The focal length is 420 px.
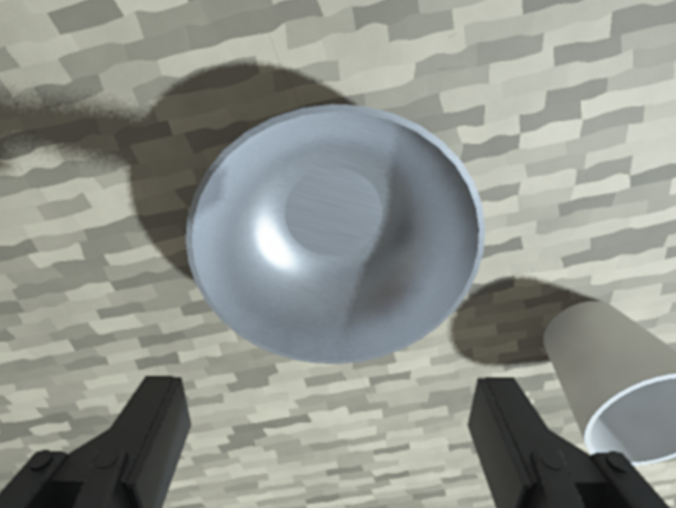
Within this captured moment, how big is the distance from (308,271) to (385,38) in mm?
147

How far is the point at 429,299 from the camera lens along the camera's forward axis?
255 mm

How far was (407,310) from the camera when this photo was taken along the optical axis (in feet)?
0.866

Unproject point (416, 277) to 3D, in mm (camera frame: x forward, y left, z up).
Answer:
(265, -49, -14)

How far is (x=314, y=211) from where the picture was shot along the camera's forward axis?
261 mm

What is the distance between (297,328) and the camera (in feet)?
0.878

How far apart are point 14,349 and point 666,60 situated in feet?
1.538

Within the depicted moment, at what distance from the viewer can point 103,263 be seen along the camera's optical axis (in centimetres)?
27.8

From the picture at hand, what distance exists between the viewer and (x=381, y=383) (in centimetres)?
34.9

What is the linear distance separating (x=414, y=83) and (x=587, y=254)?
0.173 metres

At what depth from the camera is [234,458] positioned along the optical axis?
1.288ft

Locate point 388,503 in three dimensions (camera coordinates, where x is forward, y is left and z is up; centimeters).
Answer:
(44.1, -5.2, -25.8)

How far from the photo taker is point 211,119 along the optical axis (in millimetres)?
233
